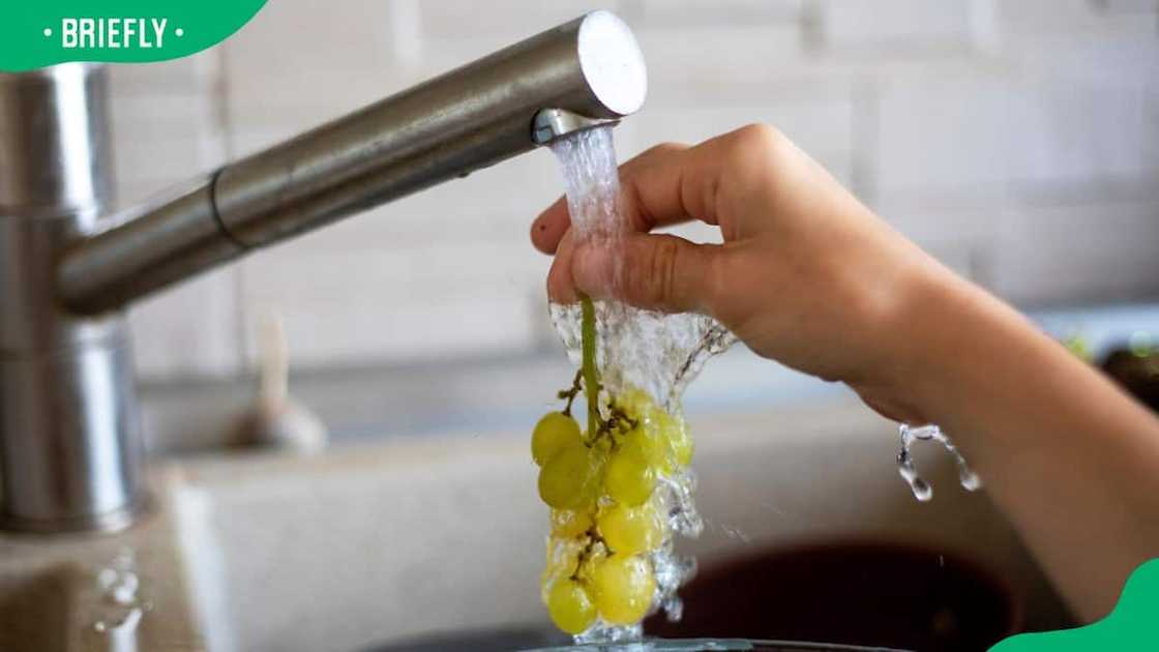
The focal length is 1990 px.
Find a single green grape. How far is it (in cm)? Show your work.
Location: (624, 588)
Edge pixels: (618, 624), (629, 555)
Apparent size = sqrt((629 - 618)**2 + (624 - 555)**2) = 70 px
Physical size ~ 2.3 cm
Distance from the camera = focal length * physical size / apparent size = 1990 * 2.3 / 70 = 65.4 cm
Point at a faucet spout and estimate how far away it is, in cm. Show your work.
Location: (366, 160)
Edge pixels: (60, 286), (635, 49)
Apparent size = sqrt((635 - 60)**2 + (286 - 49)**2) = 622 px
Physical size ~ 22.3 cm
Distance from the camera = focal length * physical size / apparent size = 1990 * 22.3 / 622 = 71.3 cm
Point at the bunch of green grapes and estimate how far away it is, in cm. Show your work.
Location: (605, 498)
Edge pixels: (589, 303), (591, 625)
Apparent size = sqrt((591 - 589)**2 + (625 - 303)**2) = 322 px
Physical size ~ 10.7 cm
Distance from the camera = focal length * physical size / apparent size = 1990 * 10.7 / 322 = 66.1 cm
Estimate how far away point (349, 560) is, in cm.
98.7
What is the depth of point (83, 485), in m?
0.908
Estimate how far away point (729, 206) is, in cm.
65.8
